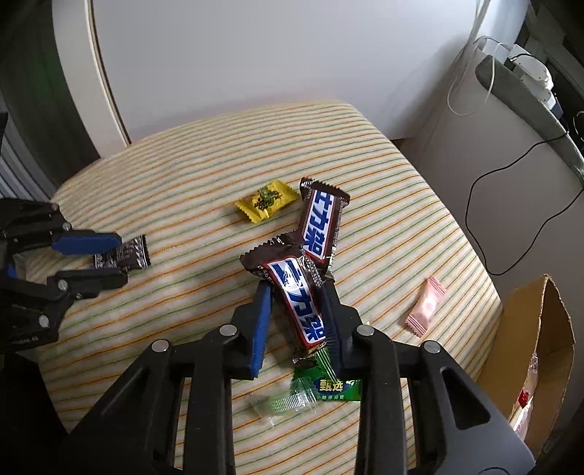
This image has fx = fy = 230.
If you stretched a string from the point at (339,192) straight to the point at (393,128), how long would it be? Tell me briefly.
=> approx 0.383 metres
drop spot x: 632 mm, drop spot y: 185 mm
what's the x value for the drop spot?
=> the drop spot x is 632 mm.
Give me the range from the camera to the point at (339,192). Answer in a sentence.
=> Its depth is about 0.176 metres.
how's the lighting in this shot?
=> bright enough and fairly even
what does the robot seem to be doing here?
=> picking up small wrapped candies
What distance separates the yellow candy at (266,200) from the camera? Tell me briefly.
=> Approximately 0.169 metres.
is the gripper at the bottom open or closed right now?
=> closed on a wrapped item
